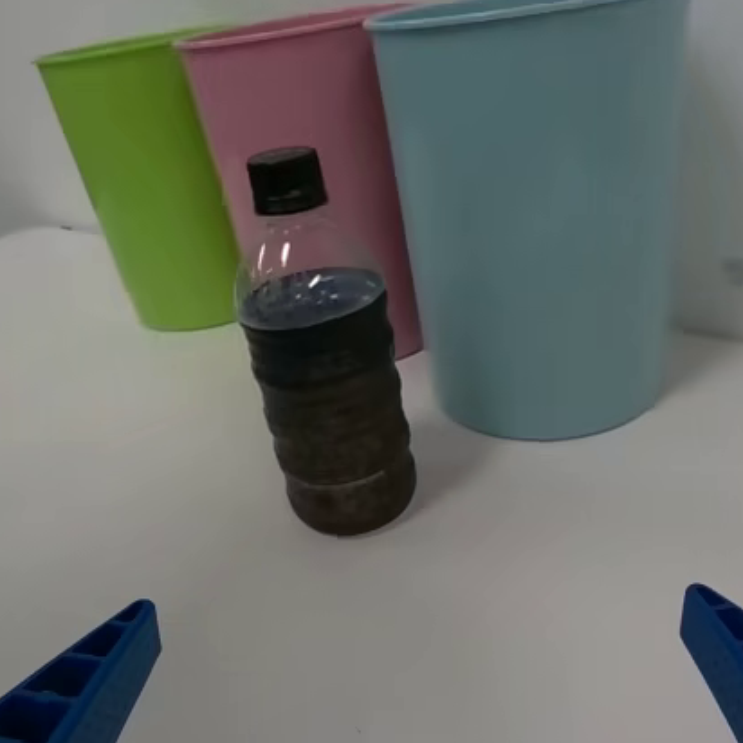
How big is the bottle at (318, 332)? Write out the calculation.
Physical size ≈ 18.4 cm
Endpoints: (273, 150), (368, 531)
Size in pixels = sqrt((368 - 273)^2 + (531 - 150)^2) = 393 px
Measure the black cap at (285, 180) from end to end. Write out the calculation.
Physical size ≈ 3.0 cm
Endpoints: (250, 187), (321, 174)
Size in pixels = sqrt((321 - 250)^2 + (187 - 174)^2) = 72 px
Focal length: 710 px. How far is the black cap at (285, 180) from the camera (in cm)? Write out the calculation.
Depth = focal length * physical size / size in pixels = 710 * 3.0 / 72 = 29.6 cm
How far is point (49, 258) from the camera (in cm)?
86.5
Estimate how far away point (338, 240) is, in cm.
31.0
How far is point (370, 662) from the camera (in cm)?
29.6
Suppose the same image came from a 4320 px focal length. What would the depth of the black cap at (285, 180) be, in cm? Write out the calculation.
Depth = focal length * physical size / size in pixels = 4320 * 3.0 / 72 = 180.0 cm
